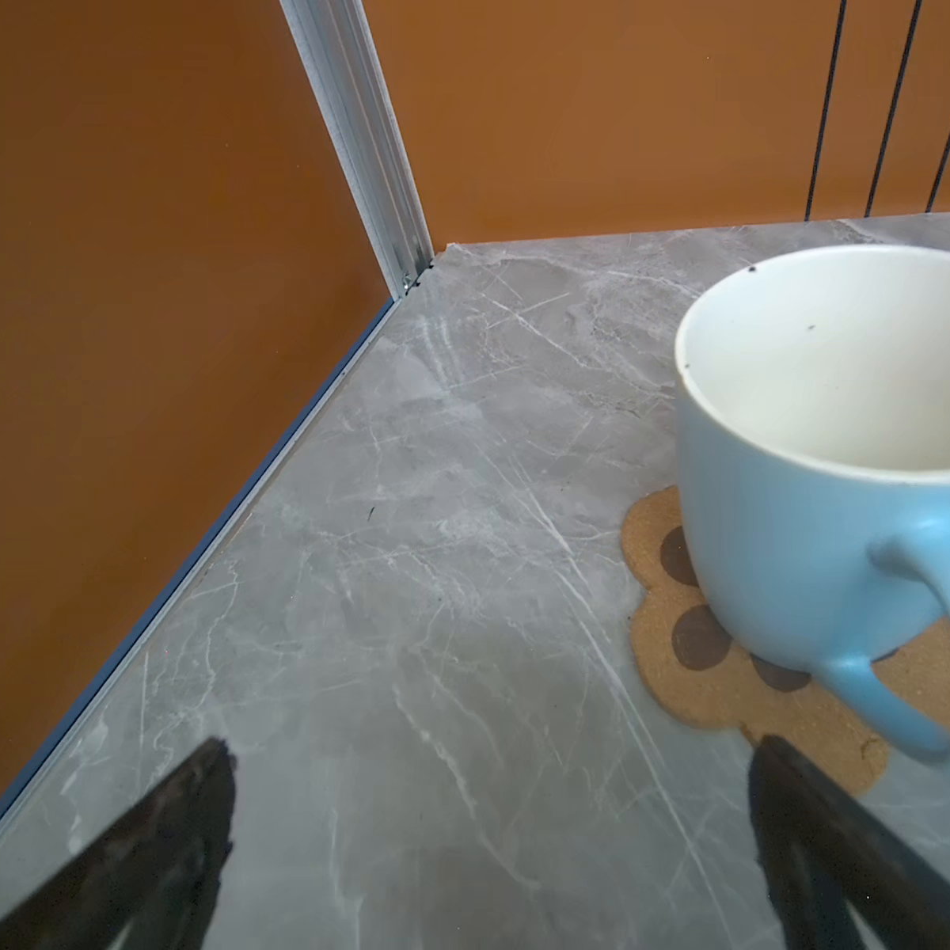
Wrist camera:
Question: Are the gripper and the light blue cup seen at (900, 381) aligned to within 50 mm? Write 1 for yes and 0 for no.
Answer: 0

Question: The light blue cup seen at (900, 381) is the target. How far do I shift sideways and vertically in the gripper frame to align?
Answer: Aligning the claw with the light blue cup seen at (900, 381) in the tool frame takes 11.9 cm right and 4.0 cm up.

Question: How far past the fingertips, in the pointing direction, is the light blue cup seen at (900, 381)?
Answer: Moving straight along its axis, the tool tip reaches the level of the light blue cup seen at (900, 381) after 8.4 cm.

